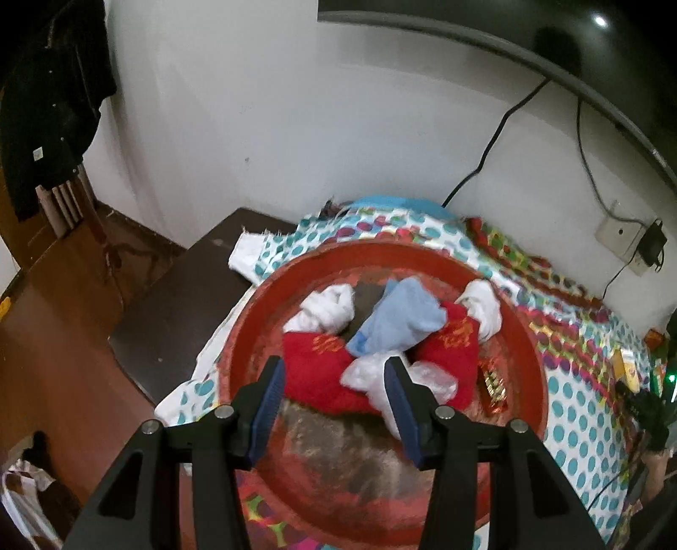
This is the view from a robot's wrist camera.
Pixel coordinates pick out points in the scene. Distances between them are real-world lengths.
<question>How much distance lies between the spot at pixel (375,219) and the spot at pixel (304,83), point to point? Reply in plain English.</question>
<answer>The 3D distance between the spot at pixel (375,219) and the spot at pixel (304,83) comes to 289 mm.</answer>
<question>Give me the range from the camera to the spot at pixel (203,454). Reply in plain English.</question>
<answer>The range from the camera to the spot at pixel (203,454) is 55 mm.</answer>
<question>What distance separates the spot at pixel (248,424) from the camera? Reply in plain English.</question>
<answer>From the viewpoint of this photo, the spot at pixel (248,424) is 72 mm away.</answer>
